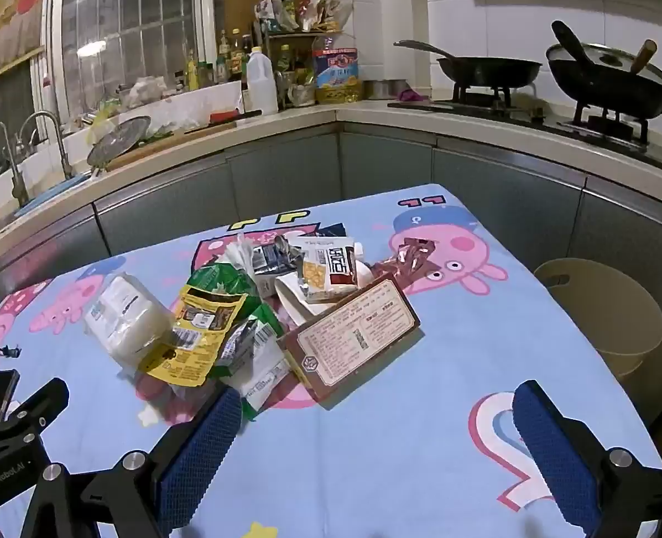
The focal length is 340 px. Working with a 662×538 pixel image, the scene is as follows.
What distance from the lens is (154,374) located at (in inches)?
10.00

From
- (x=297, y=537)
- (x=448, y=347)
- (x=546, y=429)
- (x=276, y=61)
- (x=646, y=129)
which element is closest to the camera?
(x=546, y=429)

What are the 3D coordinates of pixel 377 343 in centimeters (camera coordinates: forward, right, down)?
(29.2, 4.0, 6.5)

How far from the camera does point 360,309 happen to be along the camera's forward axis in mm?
295

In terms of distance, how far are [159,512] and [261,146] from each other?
98.2 cm

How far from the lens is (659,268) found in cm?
39.2

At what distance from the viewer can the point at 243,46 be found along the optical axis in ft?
4.052

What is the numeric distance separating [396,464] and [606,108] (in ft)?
2.601

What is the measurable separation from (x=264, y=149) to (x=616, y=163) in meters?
0.872

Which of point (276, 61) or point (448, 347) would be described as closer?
point (448, 347)

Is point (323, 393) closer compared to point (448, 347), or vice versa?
point (323, 393)

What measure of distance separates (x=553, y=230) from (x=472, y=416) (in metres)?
0.515

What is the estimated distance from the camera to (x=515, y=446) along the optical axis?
0.213 metres

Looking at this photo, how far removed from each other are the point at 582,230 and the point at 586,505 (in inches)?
25.56

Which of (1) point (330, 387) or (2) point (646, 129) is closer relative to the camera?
(1) point (330, 387)

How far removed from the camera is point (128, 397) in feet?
0.985

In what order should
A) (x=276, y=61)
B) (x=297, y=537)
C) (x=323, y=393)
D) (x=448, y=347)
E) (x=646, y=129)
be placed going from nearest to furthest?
(x=297, y=537)
(x=323, y=393)
(x=448, y=347)
(x=646, y=129)
(x=276, y=61)

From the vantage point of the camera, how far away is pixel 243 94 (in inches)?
47.27

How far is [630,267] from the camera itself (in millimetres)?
448

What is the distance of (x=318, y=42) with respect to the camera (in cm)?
110.7

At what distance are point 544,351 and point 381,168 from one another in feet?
2.570

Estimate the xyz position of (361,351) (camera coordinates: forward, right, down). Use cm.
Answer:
(28.5, 2.5, 7.1)

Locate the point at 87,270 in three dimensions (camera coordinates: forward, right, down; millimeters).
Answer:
(567, -502, -8)
